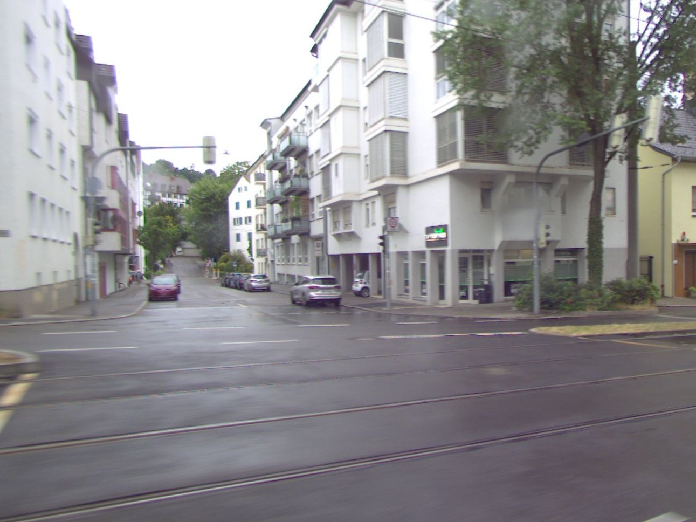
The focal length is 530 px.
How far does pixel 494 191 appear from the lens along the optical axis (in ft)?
73.1

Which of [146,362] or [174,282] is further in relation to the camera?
[174,282]

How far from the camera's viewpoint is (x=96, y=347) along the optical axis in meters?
9.88

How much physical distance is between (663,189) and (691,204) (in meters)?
2.62

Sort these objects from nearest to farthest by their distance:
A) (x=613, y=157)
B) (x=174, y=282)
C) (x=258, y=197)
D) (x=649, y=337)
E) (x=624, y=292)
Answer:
(x=649, y=337) < (x=624, y=292) < (x=613, y=157) < (x=174, y=282) < (x=258, y=197)

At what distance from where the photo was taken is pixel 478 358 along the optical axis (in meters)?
8.22

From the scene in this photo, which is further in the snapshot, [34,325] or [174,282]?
[174,282]

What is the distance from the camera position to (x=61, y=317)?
16.9 metres

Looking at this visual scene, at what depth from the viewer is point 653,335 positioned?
10689 millimetres

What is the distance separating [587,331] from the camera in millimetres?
11699

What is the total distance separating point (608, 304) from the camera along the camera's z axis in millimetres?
18793

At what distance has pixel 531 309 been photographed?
60.3 feet

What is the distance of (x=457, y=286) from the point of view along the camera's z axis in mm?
23809

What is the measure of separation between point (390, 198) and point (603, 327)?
1184 cm

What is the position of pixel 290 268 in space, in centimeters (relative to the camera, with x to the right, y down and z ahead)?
(-520, 70, 5079)

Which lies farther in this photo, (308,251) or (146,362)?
(308,251)

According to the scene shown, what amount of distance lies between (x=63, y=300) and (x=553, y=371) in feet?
78.1

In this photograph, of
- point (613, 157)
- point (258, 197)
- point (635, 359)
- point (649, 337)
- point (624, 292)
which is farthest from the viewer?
point (258, 197)

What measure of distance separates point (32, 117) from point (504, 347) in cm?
1934

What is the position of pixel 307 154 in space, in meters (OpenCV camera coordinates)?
(-3.13, -8.28, 43.86)

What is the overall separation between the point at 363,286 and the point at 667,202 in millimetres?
17356

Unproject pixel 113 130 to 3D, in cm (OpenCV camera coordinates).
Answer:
(-1605, -868, 3922)

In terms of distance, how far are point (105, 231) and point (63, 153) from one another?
37.6 ft
